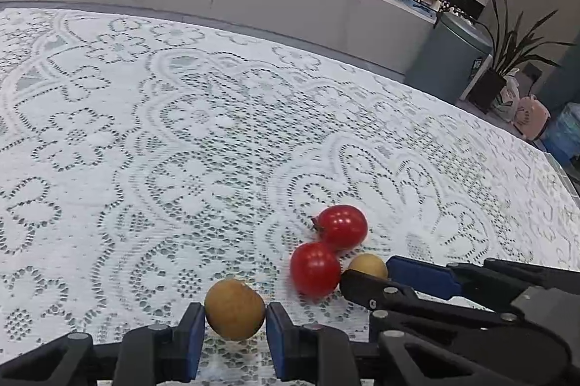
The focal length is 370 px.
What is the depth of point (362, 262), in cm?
21.9
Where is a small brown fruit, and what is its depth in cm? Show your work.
Pixel: (232, 305)
Opposite edges: (208, 290), (258, 329)
Apparent size = √((258 − 208)² + (329 − 290)²) = 63 px
Real size ≈ 2.7 cm
Distance = focal length × real size ÷ apparent size = 370 × 2.7 ÷ 63 = 15.9 cm
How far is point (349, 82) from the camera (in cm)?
40.1
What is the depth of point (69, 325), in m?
0.17
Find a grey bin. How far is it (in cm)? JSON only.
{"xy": [455, 44], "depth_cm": 113.7}
